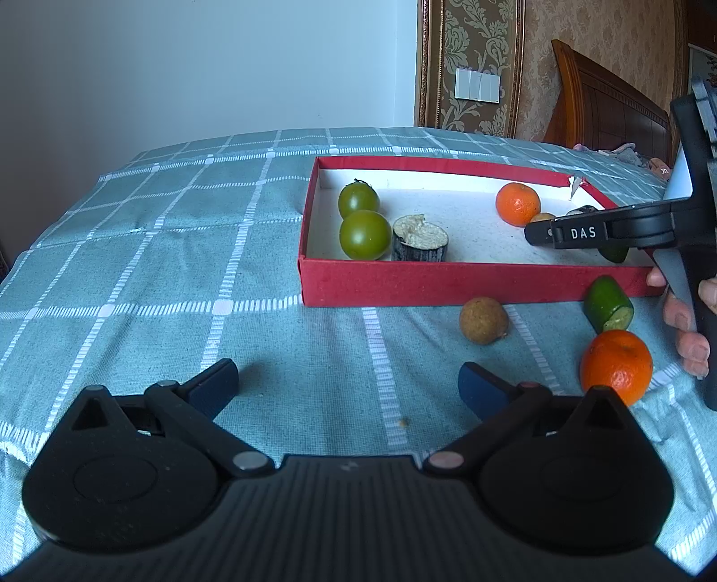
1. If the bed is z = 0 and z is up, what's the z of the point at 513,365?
about 0 mm
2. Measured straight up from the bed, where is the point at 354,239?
about 24 mm
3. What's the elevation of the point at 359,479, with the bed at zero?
about 67 mm
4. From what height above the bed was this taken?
about 130 mm
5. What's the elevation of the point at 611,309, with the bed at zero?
about 22 mm
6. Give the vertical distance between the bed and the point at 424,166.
about 26 mm
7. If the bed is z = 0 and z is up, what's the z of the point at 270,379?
about 0 mm
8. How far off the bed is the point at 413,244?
about 31 mm
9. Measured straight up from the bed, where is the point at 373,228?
about 30 mm
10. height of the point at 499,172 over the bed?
about 27 mm
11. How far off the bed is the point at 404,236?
about 33 mm
